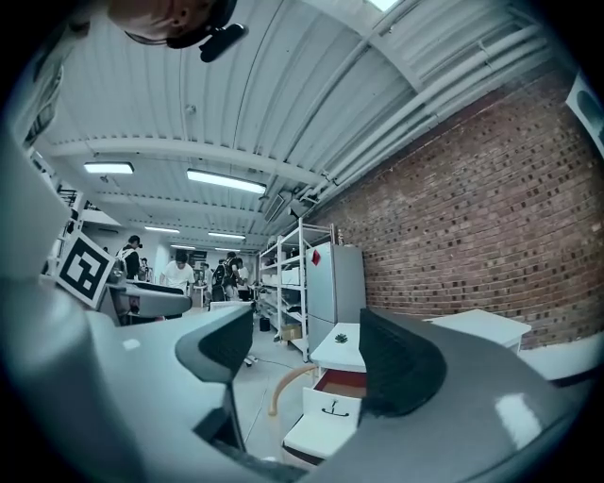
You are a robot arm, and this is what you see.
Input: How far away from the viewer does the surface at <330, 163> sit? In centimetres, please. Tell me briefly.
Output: The depth of the surface at <330, 163> is 201.2cm.
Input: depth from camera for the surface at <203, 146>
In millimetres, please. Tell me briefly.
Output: In camera coordinates, the surface at <203, 146> has a depth of 1405mm.
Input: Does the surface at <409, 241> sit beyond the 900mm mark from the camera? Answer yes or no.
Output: yes
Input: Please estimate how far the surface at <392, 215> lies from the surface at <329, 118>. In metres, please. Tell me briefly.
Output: The direct distance between the surface at <392, 215> and the surface at <329, 118> works out to 1.295m.
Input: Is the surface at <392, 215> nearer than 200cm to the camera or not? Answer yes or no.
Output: yes
